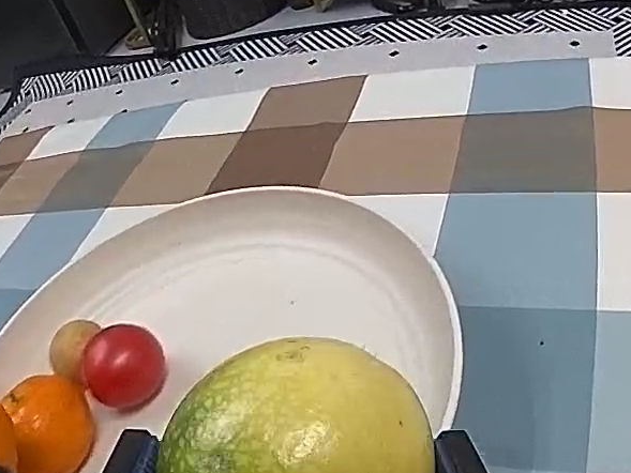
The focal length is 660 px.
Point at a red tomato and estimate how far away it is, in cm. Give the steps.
Location: (122, 366)
Edges: (123, 324), (123, 410)
Size in the image = 410 - 324 = 86 px
True size ~ 3.6 cm
Distance from the camera = focal length * true size / size in the image = 660 * 3.6 / 86 = 27.6 cm
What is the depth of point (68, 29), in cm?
205.2
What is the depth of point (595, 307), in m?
0.244
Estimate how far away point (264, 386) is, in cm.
11.3
